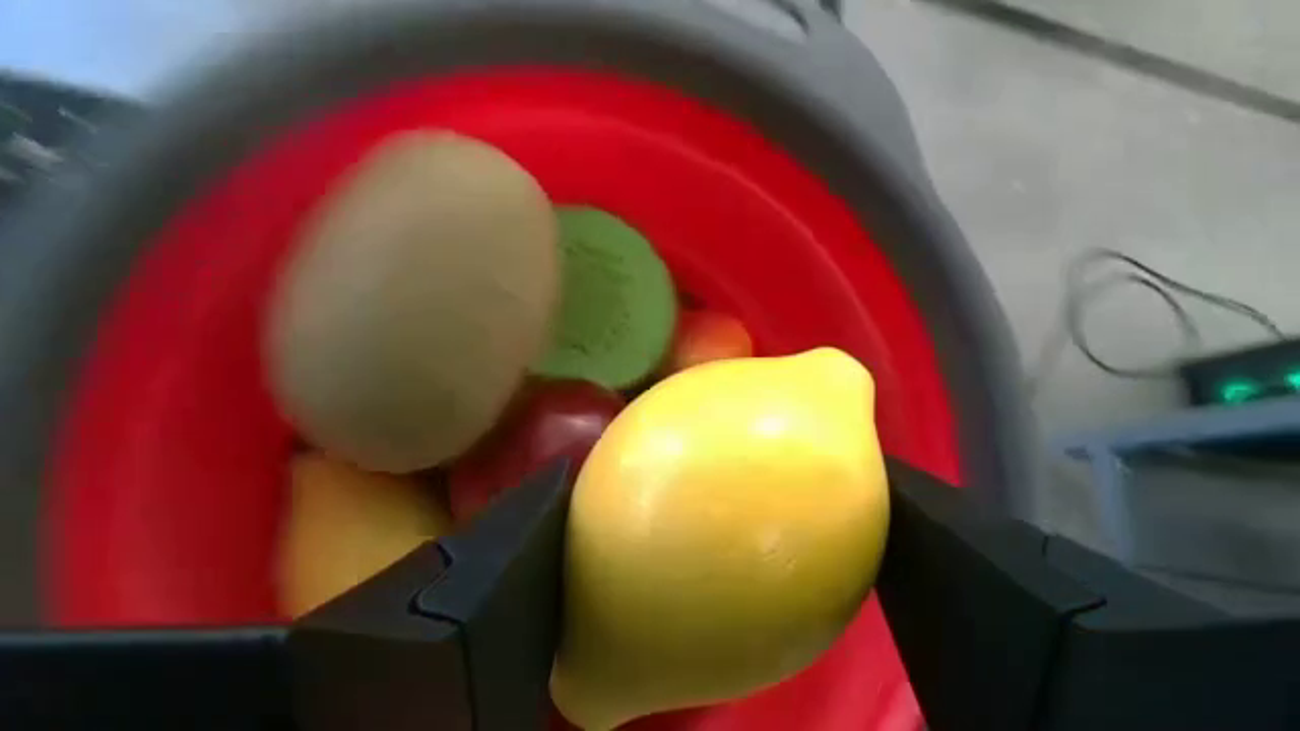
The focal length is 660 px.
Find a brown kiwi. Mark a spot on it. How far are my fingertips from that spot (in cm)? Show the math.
Where the fingertips would meet: pixel (726, 476), depth ≈ 10.9 cm
Brown kiwi: pixel (417, 295), depth ≈ 12.1 cm
Ahead = object depth - fingertip depth = 12.1 - 10.9 = 1.2 cm
Right of the fingertips ≈ -5.6 cm
Down from the fingertips ≈ -3.1 cm
Straight-line distance = sqrt(ahead^2 + right^2 + down^2) = sqrt(1.2^2 + (-5.6)^2 + (-3.1)^2) = 6.5 cm
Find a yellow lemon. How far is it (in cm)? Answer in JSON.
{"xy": [722, 530], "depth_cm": 8.1}
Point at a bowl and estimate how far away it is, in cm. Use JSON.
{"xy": [143, 468], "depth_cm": 11.9}
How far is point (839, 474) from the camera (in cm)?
8.6
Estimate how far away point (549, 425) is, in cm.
13.8
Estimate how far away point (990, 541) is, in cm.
7.2
